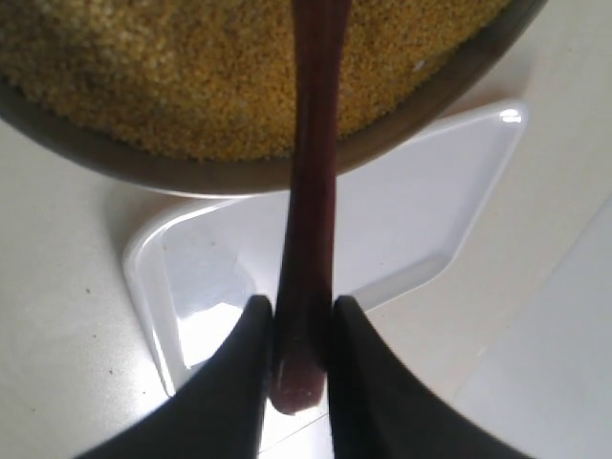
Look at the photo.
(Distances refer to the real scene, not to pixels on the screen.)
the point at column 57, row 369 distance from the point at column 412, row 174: 0.235 m
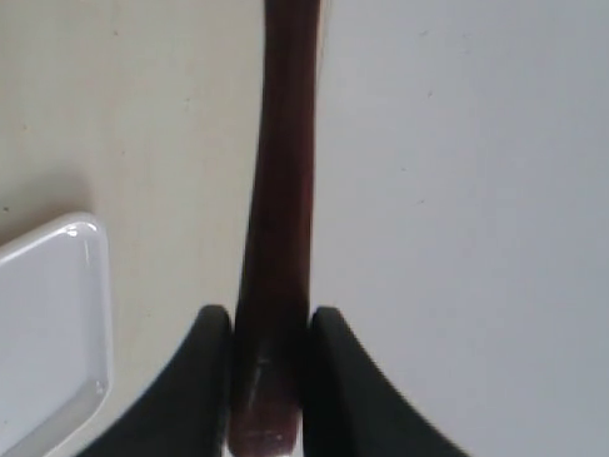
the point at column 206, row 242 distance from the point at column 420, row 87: 0.218 m
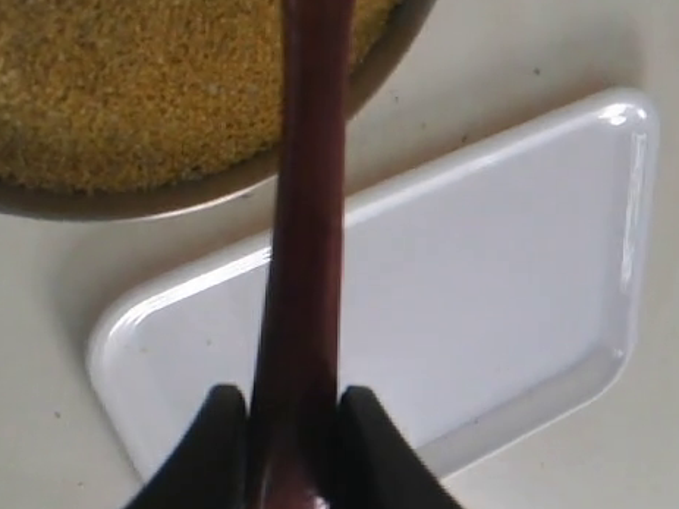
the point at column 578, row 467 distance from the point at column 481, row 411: 0.122 m
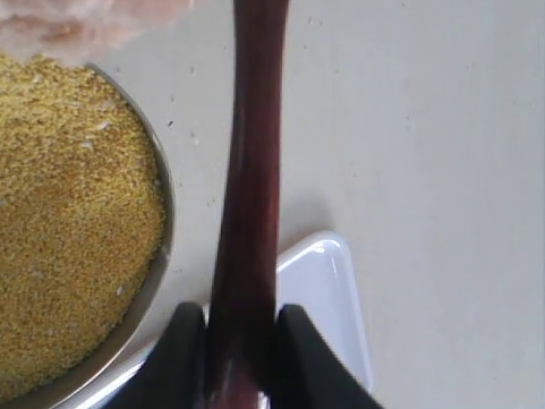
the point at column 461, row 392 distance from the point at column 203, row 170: 0.438 m
